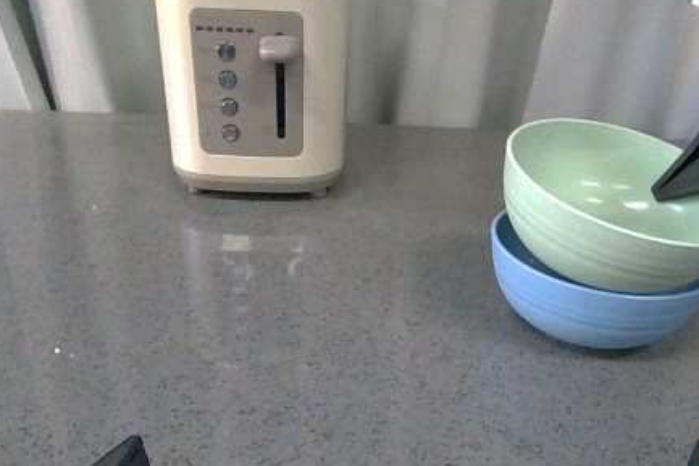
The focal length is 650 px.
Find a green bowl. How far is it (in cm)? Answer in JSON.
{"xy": [580, 178], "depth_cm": 42.3}
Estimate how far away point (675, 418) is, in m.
0.34
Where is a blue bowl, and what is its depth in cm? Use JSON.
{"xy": [580, 315], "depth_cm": 34.7}
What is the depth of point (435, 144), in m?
0.73
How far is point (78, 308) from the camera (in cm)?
40.8
